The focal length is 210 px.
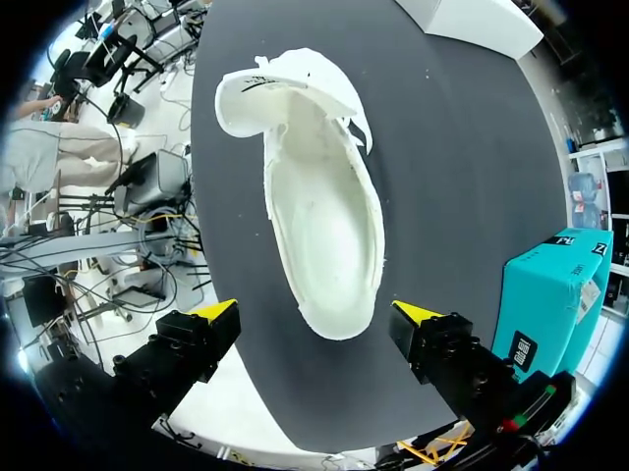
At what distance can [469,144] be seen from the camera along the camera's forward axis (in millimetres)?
207

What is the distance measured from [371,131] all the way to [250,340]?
0.309 metres

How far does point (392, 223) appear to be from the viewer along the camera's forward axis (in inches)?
8.79

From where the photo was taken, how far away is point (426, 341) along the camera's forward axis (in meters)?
0.067

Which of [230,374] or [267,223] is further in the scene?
[230,374]

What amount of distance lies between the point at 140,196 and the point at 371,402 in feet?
3.716

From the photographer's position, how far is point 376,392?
0.240 m

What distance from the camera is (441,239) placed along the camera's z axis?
0.721 feet

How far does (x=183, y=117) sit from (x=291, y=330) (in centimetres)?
144.8

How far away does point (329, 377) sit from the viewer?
9.56 inches

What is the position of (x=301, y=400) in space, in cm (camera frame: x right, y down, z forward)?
(-2.4, 27.1, 25.1)

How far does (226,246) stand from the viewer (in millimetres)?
241

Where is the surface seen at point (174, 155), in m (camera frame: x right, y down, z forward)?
(-0.701, -0.377, 0.805)

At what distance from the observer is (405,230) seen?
22.3cm

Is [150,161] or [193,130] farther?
[150,161]

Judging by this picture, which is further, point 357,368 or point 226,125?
point 357,368

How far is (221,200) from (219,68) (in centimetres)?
22.5

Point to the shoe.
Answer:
(324,215)
